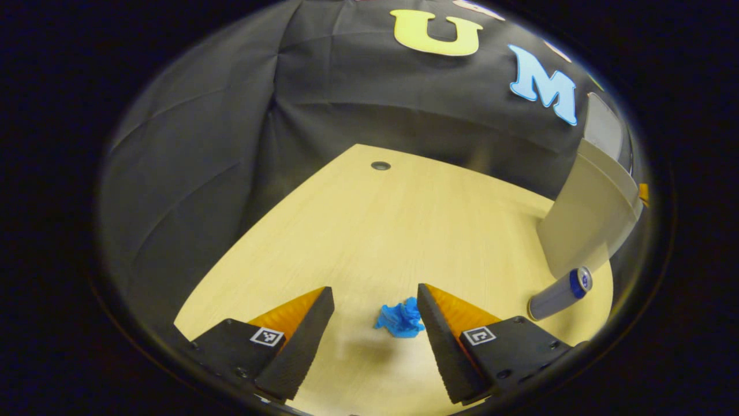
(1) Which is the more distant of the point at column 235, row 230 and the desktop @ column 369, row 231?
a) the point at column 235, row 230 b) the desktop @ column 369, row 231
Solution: a)
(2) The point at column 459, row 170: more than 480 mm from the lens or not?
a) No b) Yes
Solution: b)
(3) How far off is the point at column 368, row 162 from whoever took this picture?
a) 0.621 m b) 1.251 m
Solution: a)
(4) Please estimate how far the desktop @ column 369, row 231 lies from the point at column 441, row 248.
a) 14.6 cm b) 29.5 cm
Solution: a)
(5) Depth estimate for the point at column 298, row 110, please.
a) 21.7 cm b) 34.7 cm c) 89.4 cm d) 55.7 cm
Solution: c)
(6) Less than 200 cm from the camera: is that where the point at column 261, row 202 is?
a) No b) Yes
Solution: b)
